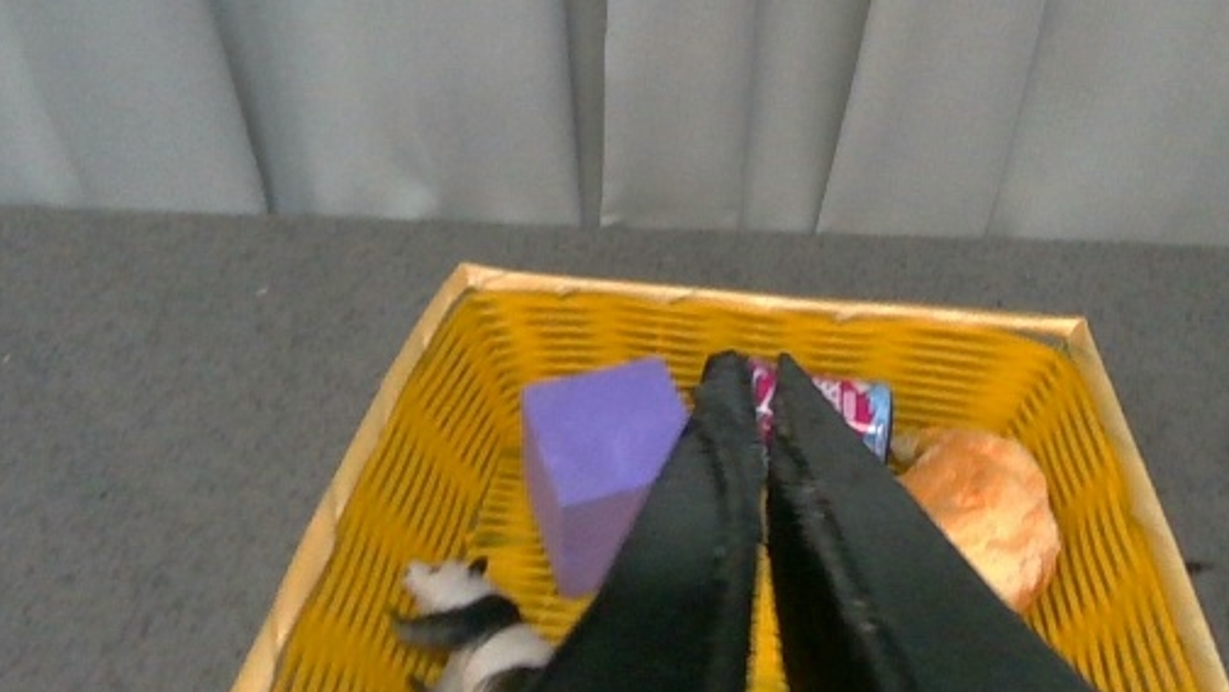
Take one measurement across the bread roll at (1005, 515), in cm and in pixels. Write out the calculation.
Physical size ≈ 7.0 cm
Edges: (932, 428), (1052, 570)
Size in pixels = √((1052 - 932)² + (570 - 428)²) = 186 px
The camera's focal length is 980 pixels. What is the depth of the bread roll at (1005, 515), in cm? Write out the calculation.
Distance from the camera = focal length · physical size / size in pixels = 980 · 7.0 / 186 = 36.9 cm
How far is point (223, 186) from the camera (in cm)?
56.3
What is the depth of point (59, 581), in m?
0.379
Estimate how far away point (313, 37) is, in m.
0.520
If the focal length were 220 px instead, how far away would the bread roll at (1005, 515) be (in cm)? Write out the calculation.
Distance from the camera = focal length · physical size / size in pixels = 220 · 7.0 / 186 = 8.3 cm
